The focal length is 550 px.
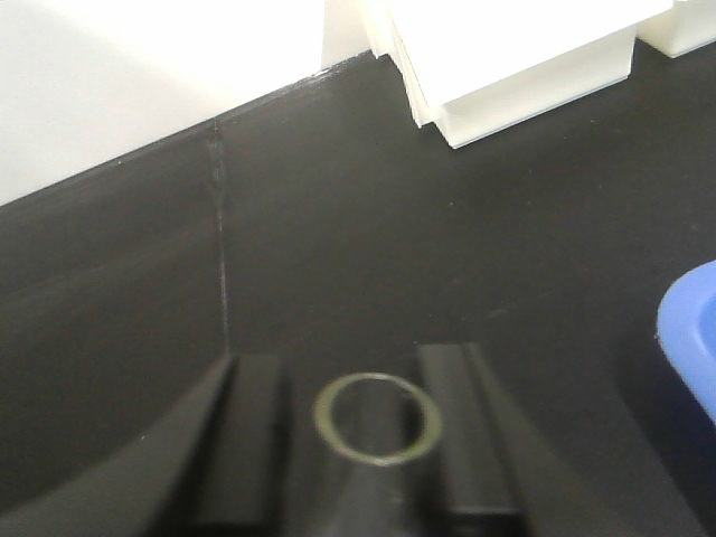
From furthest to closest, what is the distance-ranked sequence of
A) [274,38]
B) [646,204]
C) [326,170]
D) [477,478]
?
[274,38], [326,170], [646,204], [477,478]

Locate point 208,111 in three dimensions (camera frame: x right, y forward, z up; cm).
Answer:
(-13.8, 56.2, 14.0)

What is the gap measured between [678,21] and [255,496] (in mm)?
406

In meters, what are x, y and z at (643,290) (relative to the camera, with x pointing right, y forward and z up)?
(0.146, 0.270, -0.020)

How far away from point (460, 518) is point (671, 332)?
0.191 metres

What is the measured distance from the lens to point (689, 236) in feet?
0.925

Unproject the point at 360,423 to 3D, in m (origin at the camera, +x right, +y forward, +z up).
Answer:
(0.002, 0.082, -0.026)

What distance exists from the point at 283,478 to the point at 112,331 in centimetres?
35.1

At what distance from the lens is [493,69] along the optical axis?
343 mm

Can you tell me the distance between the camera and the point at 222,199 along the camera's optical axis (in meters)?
0.468

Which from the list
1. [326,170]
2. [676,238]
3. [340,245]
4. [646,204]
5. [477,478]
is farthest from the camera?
[326,170]

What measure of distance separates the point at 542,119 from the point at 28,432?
1.313 feet

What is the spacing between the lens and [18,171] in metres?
0.559

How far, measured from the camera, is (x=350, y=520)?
0.241 feet

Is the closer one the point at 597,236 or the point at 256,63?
the point at 597,236

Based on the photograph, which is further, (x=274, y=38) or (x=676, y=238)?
(x=274, y=38)

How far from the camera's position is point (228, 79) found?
1.792 feet

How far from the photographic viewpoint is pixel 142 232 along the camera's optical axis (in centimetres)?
47.4

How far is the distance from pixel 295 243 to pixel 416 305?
0.376ft

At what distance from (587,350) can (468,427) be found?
202 millimetres

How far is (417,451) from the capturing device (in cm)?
8.0

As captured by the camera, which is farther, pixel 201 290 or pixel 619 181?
pixel 201 290

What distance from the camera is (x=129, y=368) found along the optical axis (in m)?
0.360
